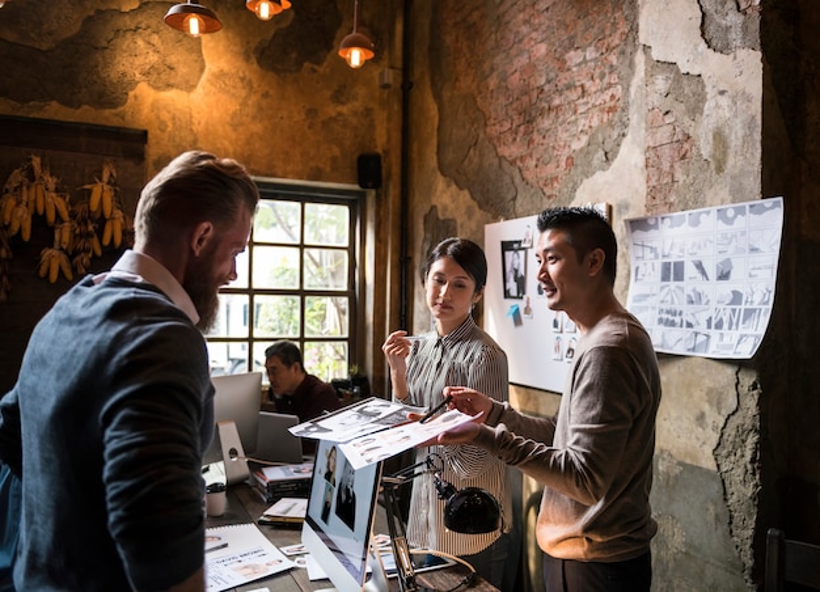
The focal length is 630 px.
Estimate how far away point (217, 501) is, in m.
2.357
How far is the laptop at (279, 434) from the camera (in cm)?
300.8
